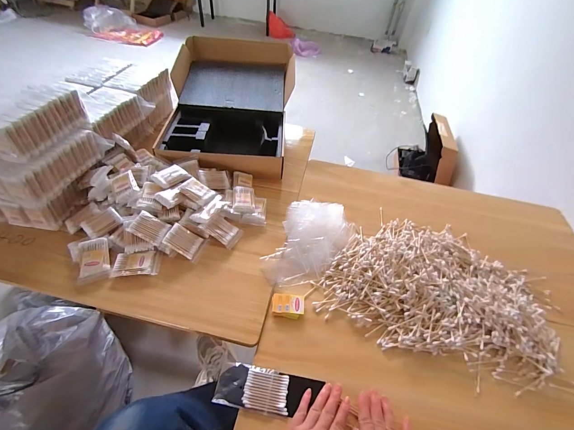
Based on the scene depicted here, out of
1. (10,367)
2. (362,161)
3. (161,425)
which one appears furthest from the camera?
(362,161)

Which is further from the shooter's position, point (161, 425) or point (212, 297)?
point (212, 297)

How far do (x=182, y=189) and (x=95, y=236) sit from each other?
0.21m

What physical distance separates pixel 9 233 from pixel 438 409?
1.05 meters

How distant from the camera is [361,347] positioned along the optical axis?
0.53 m

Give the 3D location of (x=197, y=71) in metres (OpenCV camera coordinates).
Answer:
(-0.332, -0.530, 1.001)

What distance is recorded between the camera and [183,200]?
0.66 metres

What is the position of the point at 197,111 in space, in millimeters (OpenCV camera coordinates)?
(-290, -336, 877)

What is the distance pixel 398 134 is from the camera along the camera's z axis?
6.981ft

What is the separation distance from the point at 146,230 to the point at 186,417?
0.37 meters

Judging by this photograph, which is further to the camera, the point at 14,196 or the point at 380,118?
the point at 380,118

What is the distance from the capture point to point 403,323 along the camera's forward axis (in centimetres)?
55.1

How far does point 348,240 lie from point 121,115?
71.9 centimetres

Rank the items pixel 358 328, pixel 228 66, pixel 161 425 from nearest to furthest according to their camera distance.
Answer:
pixel 161 425 < pixel 358 328 < pixel 228 66

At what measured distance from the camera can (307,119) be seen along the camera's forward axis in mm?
2139

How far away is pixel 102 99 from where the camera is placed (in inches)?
29.95

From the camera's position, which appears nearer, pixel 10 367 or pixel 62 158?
pixel 62 158

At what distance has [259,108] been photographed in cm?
90.4

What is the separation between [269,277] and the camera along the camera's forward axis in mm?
596

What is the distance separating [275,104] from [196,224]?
511mm

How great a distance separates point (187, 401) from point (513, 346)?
61.2cm

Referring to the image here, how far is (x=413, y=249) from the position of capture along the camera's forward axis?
0.64 meters

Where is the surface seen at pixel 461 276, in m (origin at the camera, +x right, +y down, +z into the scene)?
(0.406, 0.144, 0.633)
